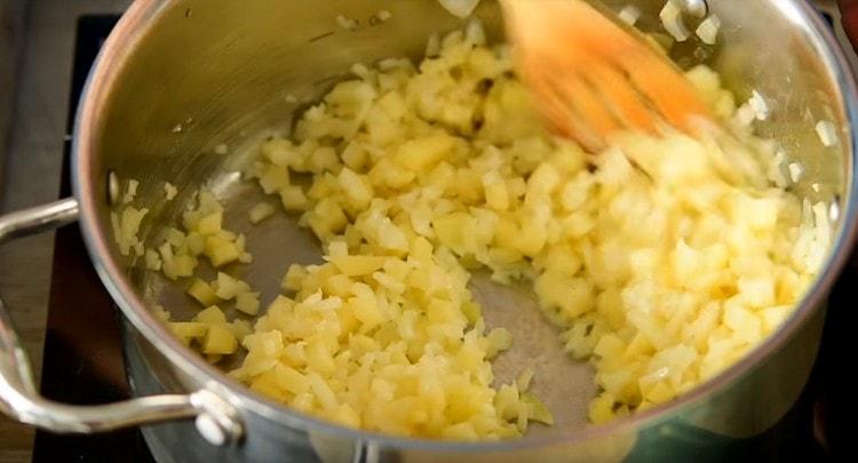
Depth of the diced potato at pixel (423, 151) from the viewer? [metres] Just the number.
0.528
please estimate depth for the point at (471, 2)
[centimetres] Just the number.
54.1
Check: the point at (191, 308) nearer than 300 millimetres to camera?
Nope
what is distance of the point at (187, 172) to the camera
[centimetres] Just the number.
53.6
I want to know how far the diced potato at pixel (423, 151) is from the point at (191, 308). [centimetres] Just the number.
8.2
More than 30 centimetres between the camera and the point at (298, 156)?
Yep
